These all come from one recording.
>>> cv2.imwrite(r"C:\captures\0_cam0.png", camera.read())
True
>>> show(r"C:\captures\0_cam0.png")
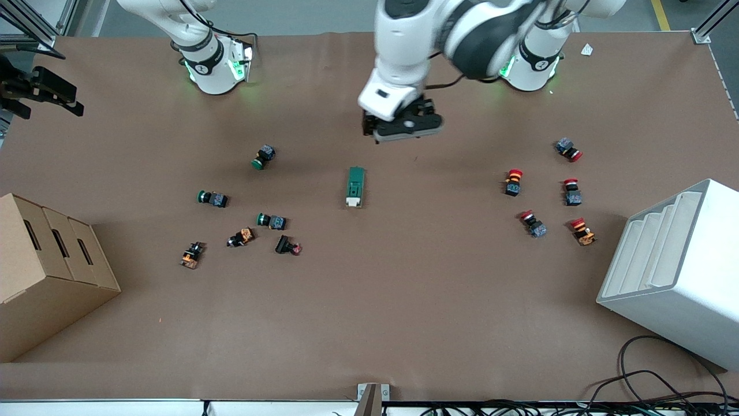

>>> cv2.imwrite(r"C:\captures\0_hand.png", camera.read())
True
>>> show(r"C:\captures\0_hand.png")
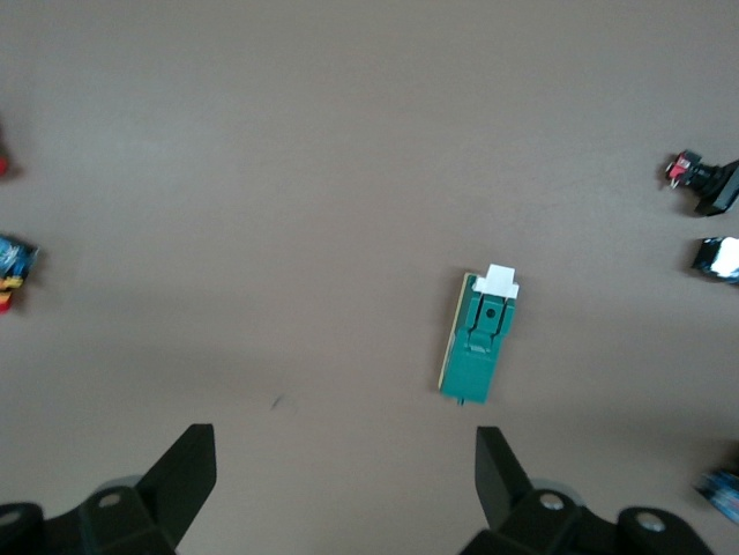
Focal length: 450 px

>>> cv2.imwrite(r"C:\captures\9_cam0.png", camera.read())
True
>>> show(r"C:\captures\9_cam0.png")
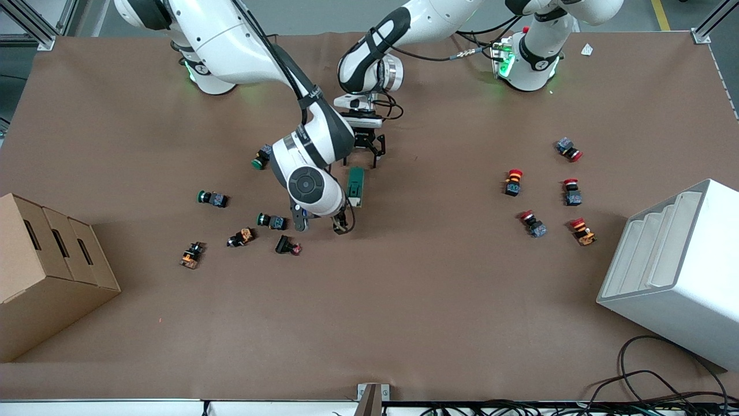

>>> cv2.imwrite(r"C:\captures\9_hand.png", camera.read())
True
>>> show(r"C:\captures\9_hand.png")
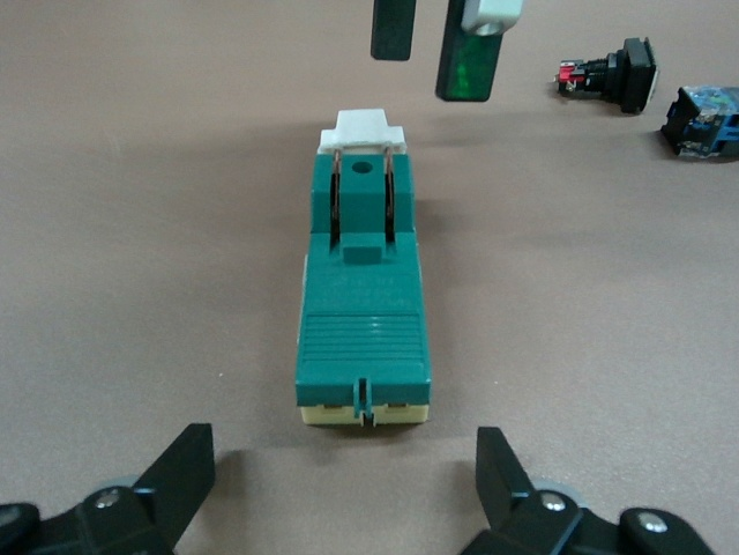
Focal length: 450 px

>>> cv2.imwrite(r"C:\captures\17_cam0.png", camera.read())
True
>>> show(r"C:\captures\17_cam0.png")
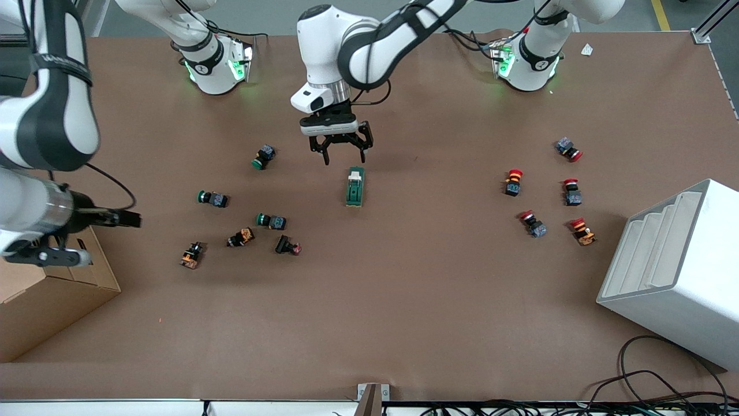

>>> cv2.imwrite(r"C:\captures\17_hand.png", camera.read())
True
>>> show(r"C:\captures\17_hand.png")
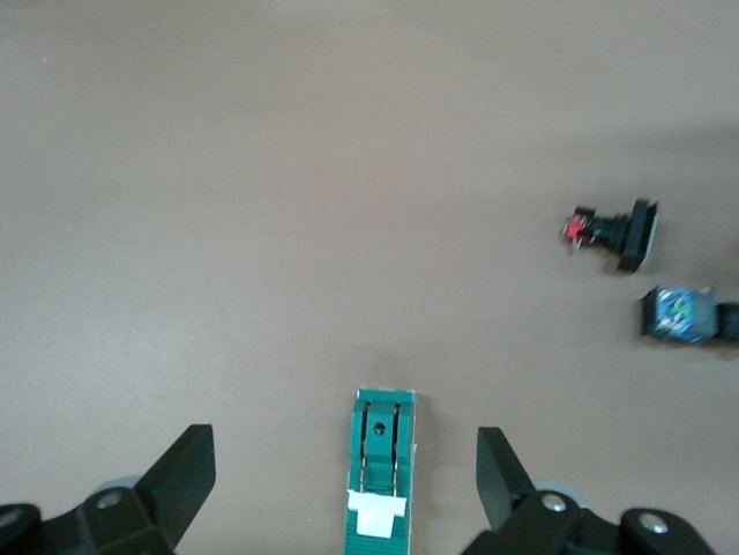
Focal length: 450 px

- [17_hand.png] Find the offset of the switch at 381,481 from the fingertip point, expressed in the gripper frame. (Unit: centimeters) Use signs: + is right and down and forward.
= [1.6, 8.5, 13.3]
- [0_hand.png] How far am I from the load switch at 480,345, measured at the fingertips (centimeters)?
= 27.5
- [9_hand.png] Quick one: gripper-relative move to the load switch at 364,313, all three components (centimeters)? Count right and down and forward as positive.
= [0.7, -5.2, -0.4]
